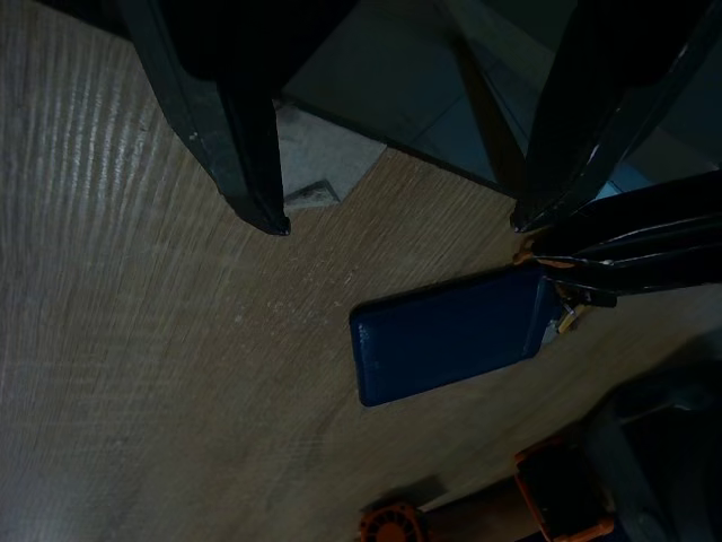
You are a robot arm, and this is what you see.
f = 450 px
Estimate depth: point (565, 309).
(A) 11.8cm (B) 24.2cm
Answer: (B) 24.2cm
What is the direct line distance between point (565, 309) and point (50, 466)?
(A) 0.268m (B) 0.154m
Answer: (A) 0.268m
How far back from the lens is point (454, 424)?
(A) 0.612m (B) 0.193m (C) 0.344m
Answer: (C) 0.344m
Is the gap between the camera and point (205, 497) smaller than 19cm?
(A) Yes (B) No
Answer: (B) No
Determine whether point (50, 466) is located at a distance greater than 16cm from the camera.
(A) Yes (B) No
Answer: (A) Yes
